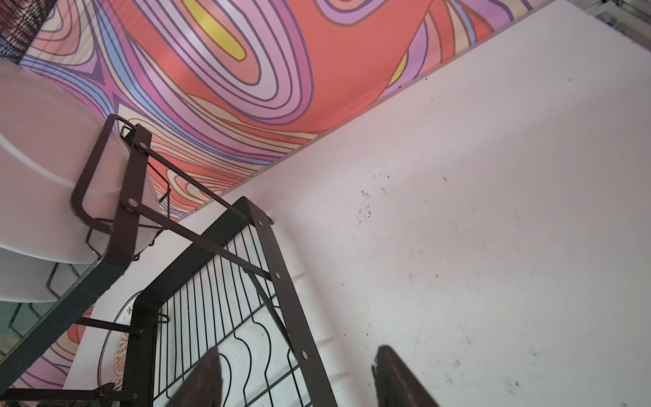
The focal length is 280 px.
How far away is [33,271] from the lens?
0.167m

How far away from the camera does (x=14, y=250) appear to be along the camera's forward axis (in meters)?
0.137

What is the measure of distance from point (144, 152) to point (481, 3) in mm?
480

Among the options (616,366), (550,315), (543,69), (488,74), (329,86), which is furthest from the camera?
(329,86)

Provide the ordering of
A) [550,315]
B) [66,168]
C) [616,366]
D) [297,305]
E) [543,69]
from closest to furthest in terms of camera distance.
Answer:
[66,168], [616,366], [550,315], [297,305], [543,69]

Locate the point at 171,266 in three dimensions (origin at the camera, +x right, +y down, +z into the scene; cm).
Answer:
(-26.9, 10.2, 45.3)

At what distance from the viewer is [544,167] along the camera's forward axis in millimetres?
302

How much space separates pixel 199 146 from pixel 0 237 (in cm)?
44.6

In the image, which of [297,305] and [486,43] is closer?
[297,305]

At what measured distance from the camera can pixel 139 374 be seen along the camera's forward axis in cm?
38.8

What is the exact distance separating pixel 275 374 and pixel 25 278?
0.818ft

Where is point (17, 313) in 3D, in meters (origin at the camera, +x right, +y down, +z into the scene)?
(-0.224, 0.075, 0.176)

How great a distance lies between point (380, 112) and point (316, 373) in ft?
1.194

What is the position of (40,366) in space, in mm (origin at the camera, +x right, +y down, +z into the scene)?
(-703, 377, 603)

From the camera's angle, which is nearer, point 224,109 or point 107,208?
point 107,208

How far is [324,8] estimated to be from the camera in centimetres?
39.9

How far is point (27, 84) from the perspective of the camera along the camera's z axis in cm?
19.3

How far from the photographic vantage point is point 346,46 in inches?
17.29

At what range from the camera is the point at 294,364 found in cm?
30.7

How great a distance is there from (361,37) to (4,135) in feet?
1.402

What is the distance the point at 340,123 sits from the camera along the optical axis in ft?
1.679

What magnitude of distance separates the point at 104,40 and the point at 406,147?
482 millimetres

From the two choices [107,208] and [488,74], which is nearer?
[107,208]
